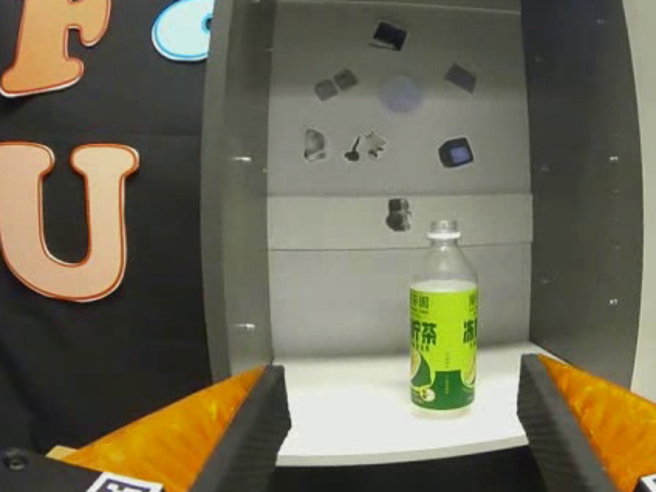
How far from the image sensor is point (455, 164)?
0.639m

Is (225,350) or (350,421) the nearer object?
(225,350)

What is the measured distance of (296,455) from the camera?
1.208 feet

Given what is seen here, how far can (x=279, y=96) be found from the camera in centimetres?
63.1

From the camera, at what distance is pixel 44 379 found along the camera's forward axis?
833 mm

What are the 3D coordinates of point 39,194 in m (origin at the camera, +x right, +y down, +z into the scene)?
(-0.517, -0.073, 0.774)

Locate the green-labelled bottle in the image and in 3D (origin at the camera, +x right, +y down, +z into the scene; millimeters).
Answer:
(443, 321), at (99, 78, 428)

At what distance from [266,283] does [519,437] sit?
367 millimetres

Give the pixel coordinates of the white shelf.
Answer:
(351, 424)

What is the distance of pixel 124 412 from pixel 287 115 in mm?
686

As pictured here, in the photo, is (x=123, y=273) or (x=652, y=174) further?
(x=123, y=273)

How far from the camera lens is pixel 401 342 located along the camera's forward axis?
661 mm

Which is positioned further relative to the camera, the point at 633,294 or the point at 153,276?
the point at 153,276

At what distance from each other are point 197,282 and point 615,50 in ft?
2.306

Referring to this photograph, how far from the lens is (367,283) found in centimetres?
65.2

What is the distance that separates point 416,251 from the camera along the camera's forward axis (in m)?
0.646

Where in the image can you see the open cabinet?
(235, 167)

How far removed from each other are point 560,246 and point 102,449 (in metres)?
0.563

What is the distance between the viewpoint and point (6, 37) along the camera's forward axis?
0.736 metres

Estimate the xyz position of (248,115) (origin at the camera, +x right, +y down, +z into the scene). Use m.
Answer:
(-0.079, -0.139, 0.454)
